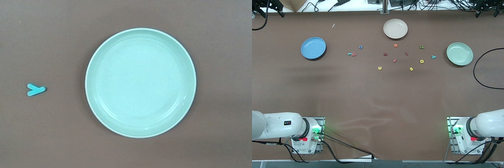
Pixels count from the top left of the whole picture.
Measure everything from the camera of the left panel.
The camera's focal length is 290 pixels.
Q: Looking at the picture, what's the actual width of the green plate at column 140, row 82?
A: Around 19.9 cm
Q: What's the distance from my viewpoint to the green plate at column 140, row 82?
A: Around 53.4 cm
